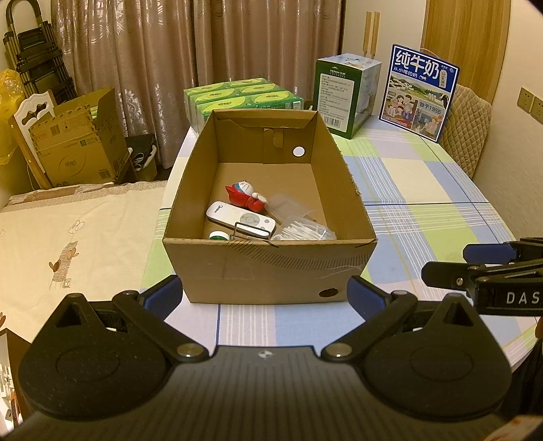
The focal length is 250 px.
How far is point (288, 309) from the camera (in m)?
0.316
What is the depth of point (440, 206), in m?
0.470
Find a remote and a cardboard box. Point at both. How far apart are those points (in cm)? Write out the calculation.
Remote: pixel (257, 225), depth ≈ 40.0 cm
Cardboard box: pixel (249, 144), depth ≈ 51.8 cm
Offset in the image plane ≈ 16.6 cm
Depth offset = 51.8 - 40.0 = 11.8 cm
Total distance = sqrt(offset in the image plane^2 + depth offset^2) = sqrt(16.6^2 + 11.8^2) = 20.4 cm
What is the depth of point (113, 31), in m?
1.042
